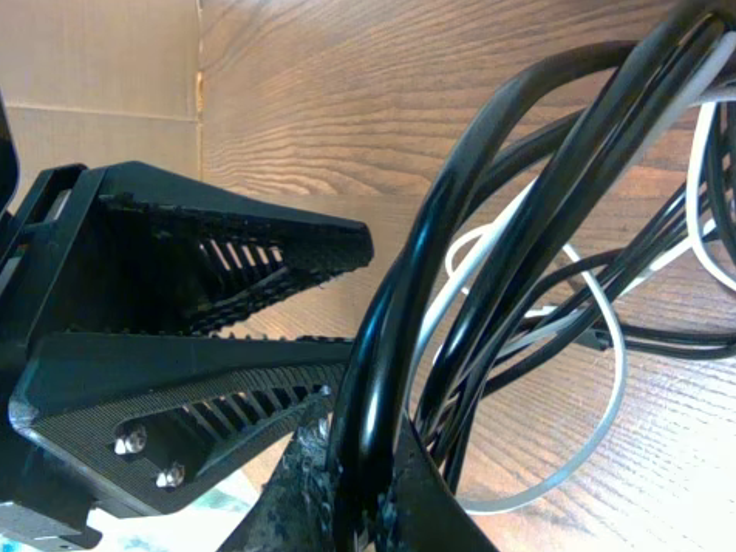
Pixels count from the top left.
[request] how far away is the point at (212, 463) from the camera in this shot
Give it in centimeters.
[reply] 13.5 centimeters
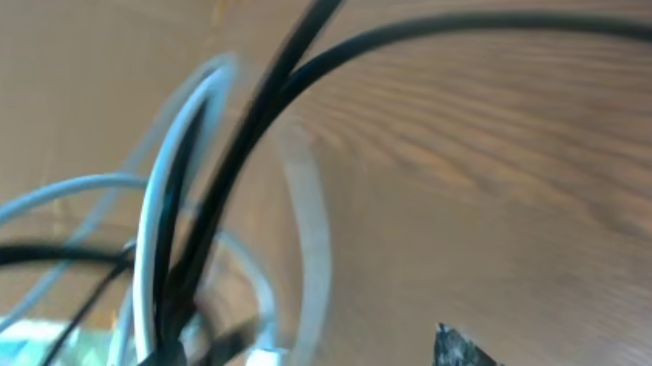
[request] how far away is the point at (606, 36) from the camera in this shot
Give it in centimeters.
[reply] 29.8 centimeters
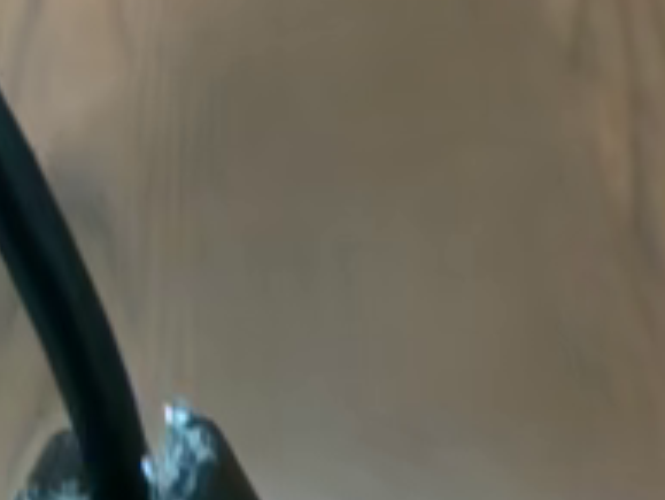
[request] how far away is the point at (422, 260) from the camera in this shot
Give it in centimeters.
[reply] 41.1 centimeters
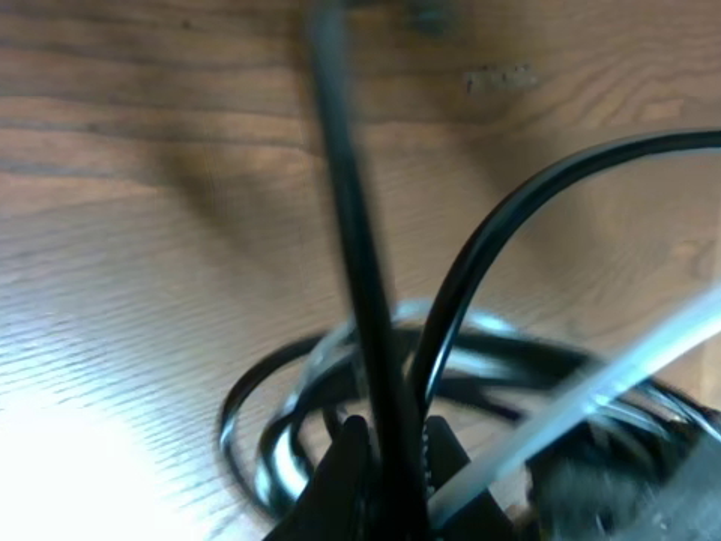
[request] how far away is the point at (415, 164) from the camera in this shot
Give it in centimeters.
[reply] 31.5 centimeters
